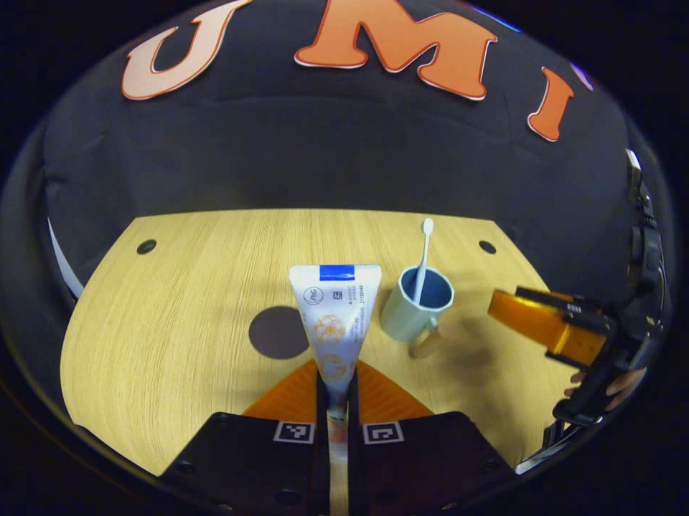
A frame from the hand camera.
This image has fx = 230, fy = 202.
Can you tell how far point (313, 180) is from the camera?
Answer:
492 mm
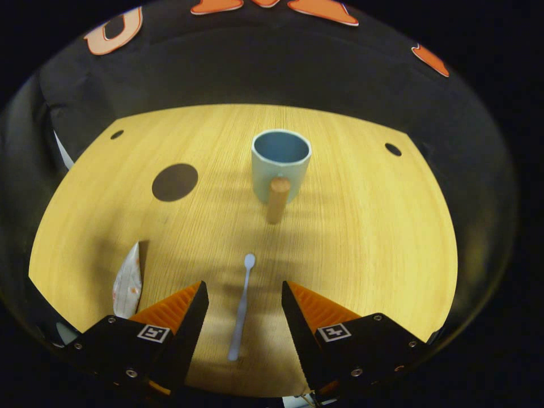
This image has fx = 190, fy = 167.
Can you tell how far point (304, 209) is from the camera?
Answer:
276 mm
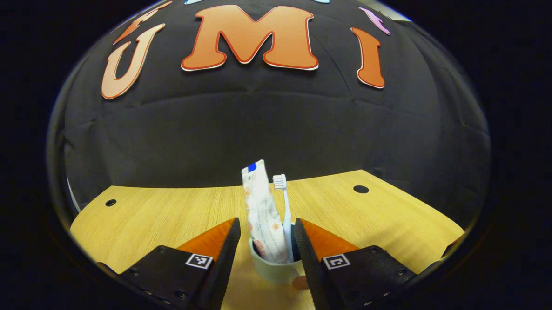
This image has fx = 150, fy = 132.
Can you tell how far point (338, 162) is from the camera?
Answer:
535 mm
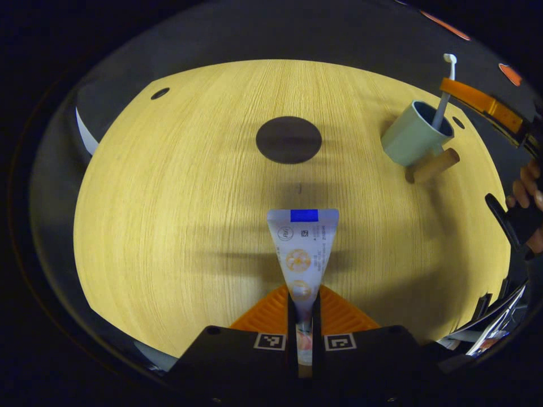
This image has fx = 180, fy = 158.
Can you tell how far point (358, 219) is from the camera?
Answer:
193 mm
